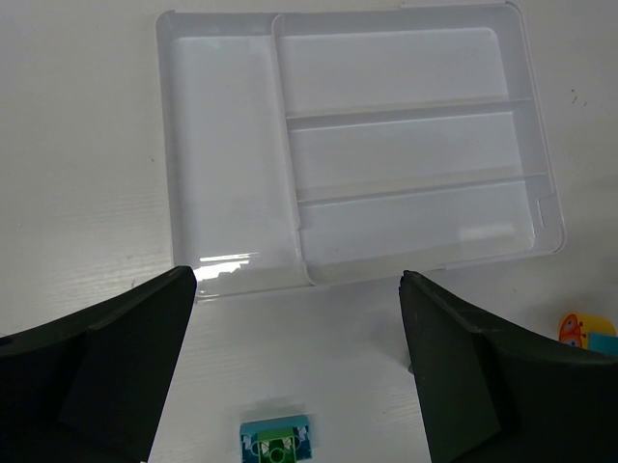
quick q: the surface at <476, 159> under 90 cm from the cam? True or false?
True.
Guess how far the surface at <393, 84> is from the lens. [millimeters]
Roughly 406 mm.
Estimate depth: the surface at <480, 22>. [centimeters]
Roughly 41.8 cm.
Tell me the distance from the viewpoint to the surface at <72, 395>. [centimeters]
Roughly 7.5 cm.
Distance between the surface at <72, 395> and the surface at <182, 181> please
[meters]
Roughly 0.315 m.
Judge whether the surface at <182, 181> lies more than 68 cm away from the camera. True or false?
False.
